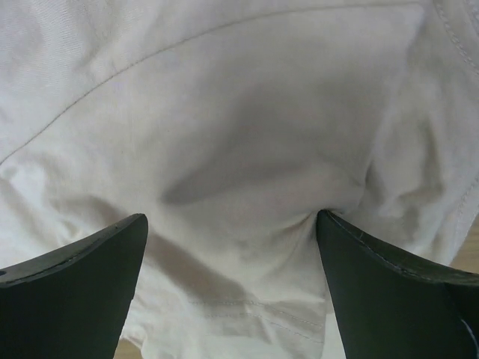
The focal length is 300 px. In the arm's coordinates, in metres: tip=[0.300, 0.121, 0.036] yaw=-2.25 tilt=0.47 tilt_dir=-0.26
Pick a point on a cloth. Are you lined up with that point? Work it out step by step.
Cloth: at (227, 120)
Spot straight below the gripper: (234, 212)
Error right in the image ≈ -0.002 m
Error up in the image ≈ 0.049 m
Image right, in the arm's axes = (cos(yaw), sin(yaw)) = (cos(-2.25), sin(-2.25)) = (-0.628, -0.778)
Image up, in the arm's axes = (-sin(yaw), cos(yaw)) = (0.778, -0.628)
Move = error right × image right + error up × image up = -0.002 × (-0.628, -0.778) + 0.049 × (0.778, -0.628) = (0.039, -0.029) m
New position = tip + move = (0.300, 0.121) + (0.039, -0.029) = (0.339, 0.092) m
Length of the move = √(0.039² + (-0.029)²) = 0.049 m
Lined up (within 0.02 m)? 0.049 ≥ 0.02, so no
